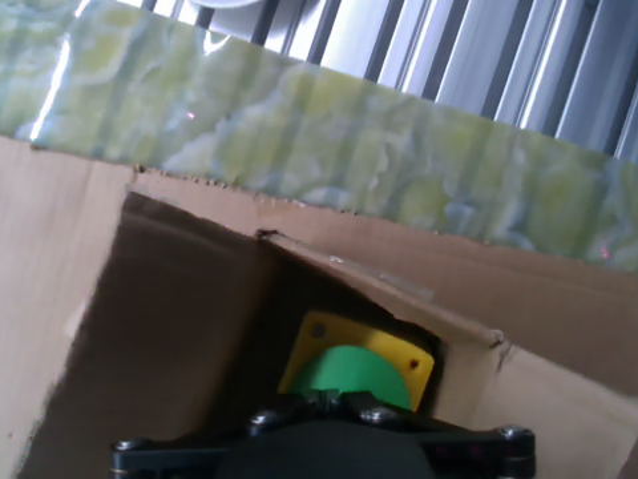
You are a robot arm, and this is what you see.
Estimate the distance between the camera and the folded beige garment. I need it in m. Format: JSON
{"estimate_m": null}
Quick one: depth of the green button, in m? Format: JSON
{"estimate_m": 0.273}
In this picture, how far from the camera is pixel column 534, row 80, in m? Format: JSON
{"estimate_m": 0.376}
